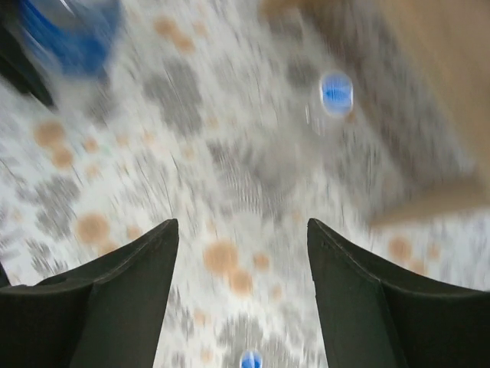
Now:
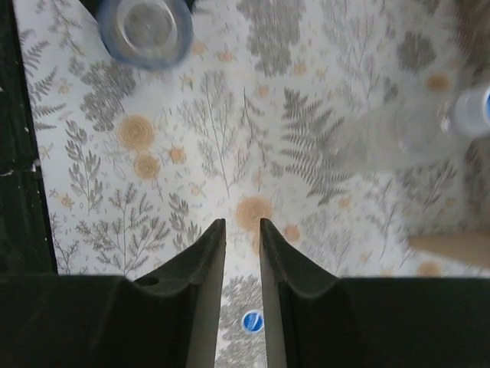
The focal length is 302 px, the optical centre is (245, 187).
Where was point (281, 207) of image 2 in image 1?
[242, 241]
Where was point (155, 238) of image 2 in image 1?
hidden
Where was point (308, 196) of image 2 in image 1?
[263, 222]
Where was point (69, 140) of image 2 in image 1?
[34, 258]
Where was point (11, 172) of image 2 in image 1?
out of view
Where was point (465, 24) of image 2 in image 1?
[330, 40]
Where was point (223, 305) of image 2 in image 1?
[225, 353]
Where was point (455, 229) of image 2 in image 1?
[403, 198]
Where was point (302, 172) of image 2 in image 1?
[249, 203]
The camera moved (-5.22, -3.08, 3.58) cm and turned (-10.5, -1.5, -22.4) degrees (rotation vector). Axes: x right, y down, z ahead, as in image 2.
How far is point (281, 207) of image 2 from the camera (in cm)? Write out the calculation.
Same point in image 1: (242, 241)
Lens distortion: small
Corrected for the turn = (242, 241) rotated by (10.5, 1.5, 22.4) degrees = (240, 183)
Disparity in x = 240 - 281 = -41 px
Pixels from centre = 240 - 245 = -5 px
Depth = (focal length × move right - pixels from centre × move ahead) / disparity = (302 × (-5.22) - (-5) × 3.58) / (-41) = (-1576.44 - (-17.9)) / (-41) = -1558.54 / (-41) = 38.0 cm
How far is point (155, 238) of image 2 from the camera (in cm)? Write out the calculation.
Same point in image 1: hidden, so can't triangulate
Depth ≈ 35.8 cm
